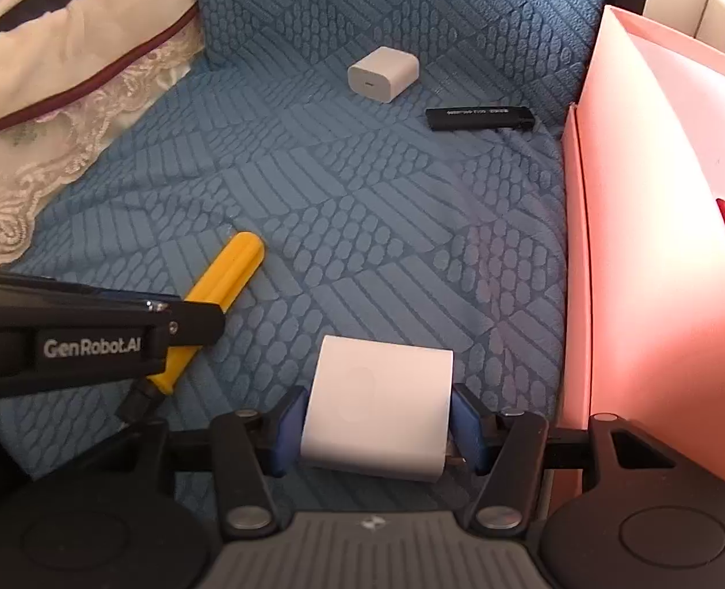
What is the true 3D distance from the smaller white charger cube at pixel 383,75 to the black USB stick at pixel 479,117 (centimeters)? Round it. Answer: Approximately 8 cm.
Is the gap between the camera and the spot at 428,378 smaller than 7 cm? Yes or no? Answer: no
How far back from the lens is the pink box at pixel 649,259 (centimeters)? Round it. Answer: Somewhere near 12 cm.
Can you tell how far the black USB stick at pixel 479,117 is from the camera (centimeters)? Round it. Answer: Roughly 29 cm from the viewpoint.
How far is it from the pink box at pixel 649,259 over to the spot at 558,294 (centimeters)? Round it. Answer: Close to 9 cm.
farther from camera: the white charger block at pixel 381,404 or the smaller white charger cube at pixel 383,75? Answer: The smaller white charger cube is deeper.
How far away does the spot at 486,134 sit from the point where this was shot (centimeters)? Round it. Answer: 29 cm.
